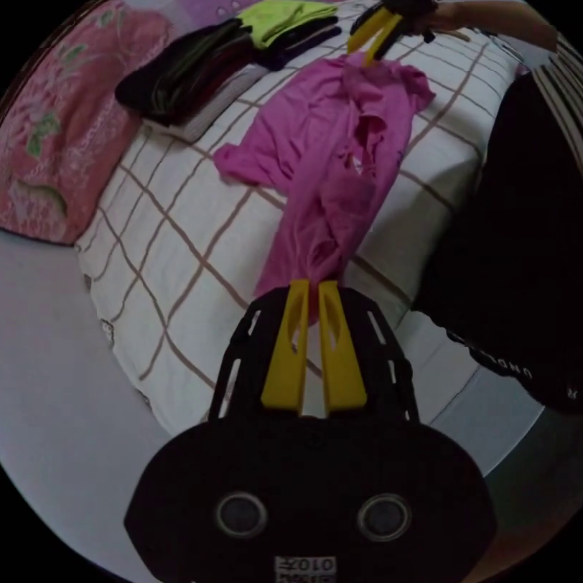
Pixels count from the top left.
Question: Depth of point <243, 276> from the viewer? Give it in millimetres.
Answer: 370 mm or so.

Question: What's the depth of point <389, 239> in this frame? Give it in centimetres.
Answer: Approximately 30.2 cm.

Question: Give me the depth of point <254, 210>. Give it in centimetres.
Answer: Close to 36.7 cm.

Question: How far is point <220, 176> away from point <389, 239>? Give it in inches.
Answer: Approximately 14.8 in.

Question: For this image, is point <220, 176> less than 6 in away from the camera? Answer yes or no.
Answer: no

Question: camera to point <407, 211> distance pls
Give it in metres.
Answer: 0.293 m, roughly.

